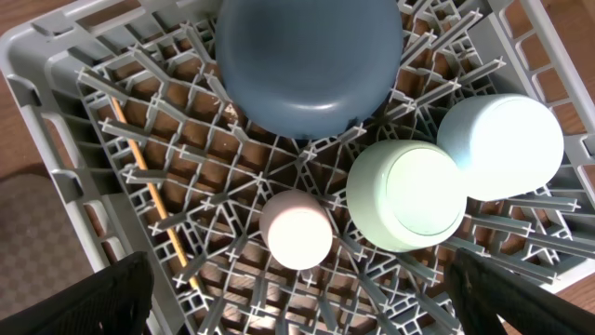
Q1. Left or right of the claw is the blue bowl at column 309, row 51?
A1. Right, as far as I can tell.

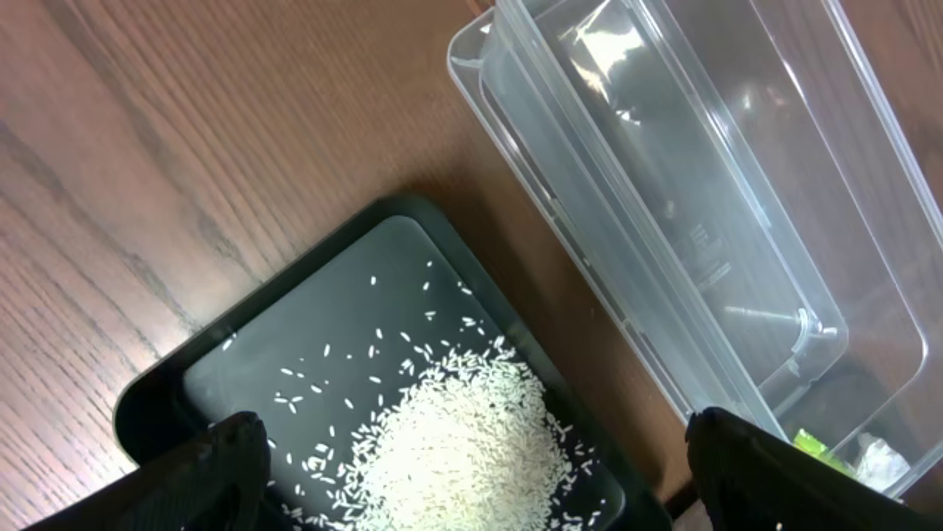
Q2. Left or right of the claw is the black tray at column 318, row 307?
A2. Left, as far as I can tell.

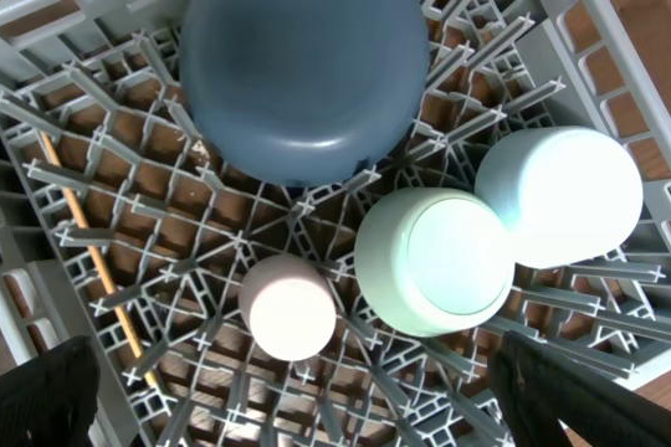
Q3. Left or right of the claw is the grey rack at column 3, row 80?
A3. Left, as far as I can tell.

